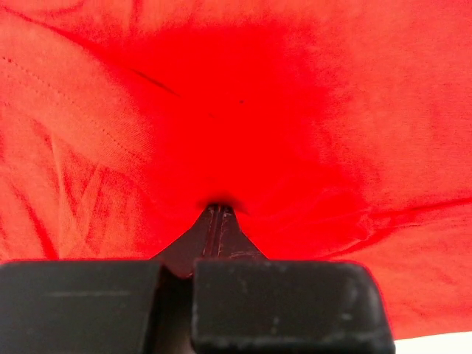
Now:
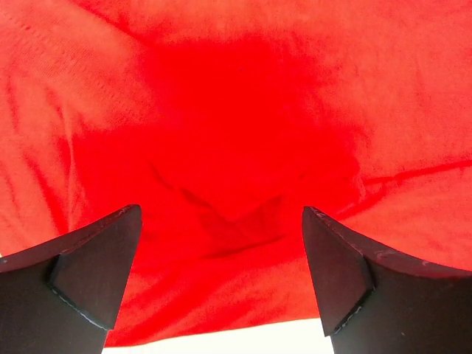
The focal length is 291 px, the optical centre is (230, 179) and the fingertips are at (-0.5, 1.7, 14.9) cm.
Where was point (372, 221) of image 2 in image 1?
[378, 255]
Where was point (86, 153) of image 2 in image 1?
[76, 183]
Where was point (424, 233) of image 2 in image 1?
[434, 267]
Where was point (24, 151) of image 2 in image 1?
[11, 181]
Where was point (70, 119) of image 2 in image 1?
[59, 149]
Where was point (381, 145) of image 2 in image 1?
[391, 180]
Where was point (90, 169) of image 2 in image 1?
[80, 199]
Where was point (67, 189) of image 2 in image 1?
[57, 219]
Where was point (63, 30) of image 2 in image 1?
[48, 63]
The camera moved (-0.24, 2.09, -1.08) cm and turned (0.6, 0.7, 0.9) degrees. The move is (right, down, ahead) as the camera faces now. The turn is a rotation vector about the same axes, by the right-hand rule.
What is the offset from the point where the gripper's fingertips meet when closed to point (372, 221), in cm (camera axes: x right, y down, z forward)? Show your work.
In image 1: (378, 255)
Lens distortion: small
With the camera's turn undone = (378, 255) rotated by (-0.6, -0.7, -0.9) degrees = (375, 255)
Disparity in y = 255 - 221 = 34 px
Pixels from centre = 255 - 179 = 76 px
Depth = (focal length × move down - pixels from centre × move ahead) / disparity = (291 × 2.09 - 76 × (-1.08)) / 34 = (608.19 - (-82.08)) / 34 = 690.27 / 34 = 20.3 cm
Right of the camera = (x - centre x) × depth / focal length = (372 - 230) × 20.3 / 291 = 9.9 cm
Down from the camera = (y - centre y) × depth / focal length = (221 - 179) × 20.3 / 291 = 2.9 cm
From the fingertips = (right, down, depth) - fingertips = (9.9, 2.9, 20.3) - (-0.5, 1.7, 14.9) = (10.4, 1.2, 5.4) cm
Between the fingers? no
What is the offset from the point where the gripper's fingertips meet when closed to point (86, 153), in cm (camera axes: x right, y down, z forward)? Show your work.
In image 1: (76, 183)
Lens distortion: small
With the camera's turn undone = (76, 183) rotated by (-0.6, -0.7, -0.9) degrees = (71, 189)
Disparity in y = 189 - 153 = 36 px
Pixels from centre = 189 - 179 = 10 px
Depth = (focal length × move down - pixels from centre × move ahead) / disparity = (291 × 2.09 - 10 × (-1.08)) / 36 = (608.19 - (-10.8)) / 36 = 618.99 / 36 = 17.2 cm
Right of the camera = (x - centre x) × depth / focal length = (86 - 230) × 17.2 / 291 = -8.5 cm
Down from the camera = (y - centre y) × depth / focal length = (153 - 179) × 17.2 / 291 = -1.5 cm
From the fingertips = (right, down, depth) - fingertips = (-8.5, -1.5, 17.2) - (-0.5, 1.7, 14.9) = (-8.0, -3.2, 2.3) cm
Between the fingers? no
